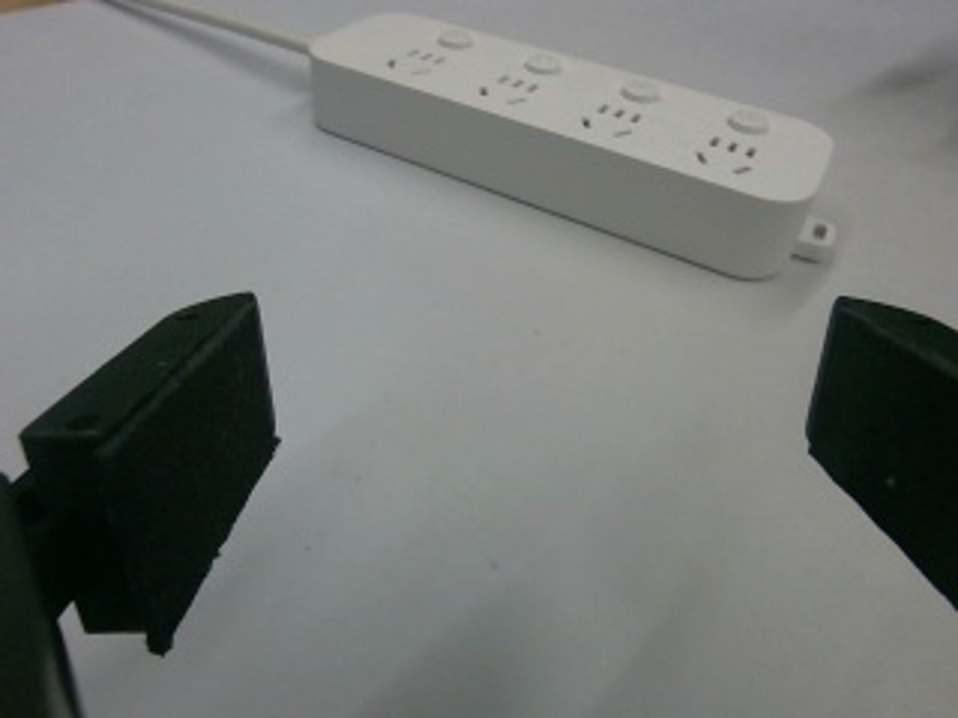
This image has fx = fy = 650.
(1) Compute the real length of the power strip at <681, 169>. A rough figure will do.
Solution: About 19 cm
(2) How far is the round button at <746, 121> away from the power strip at <681, 169>? A rough figure will do.
Solution: About 5 cm
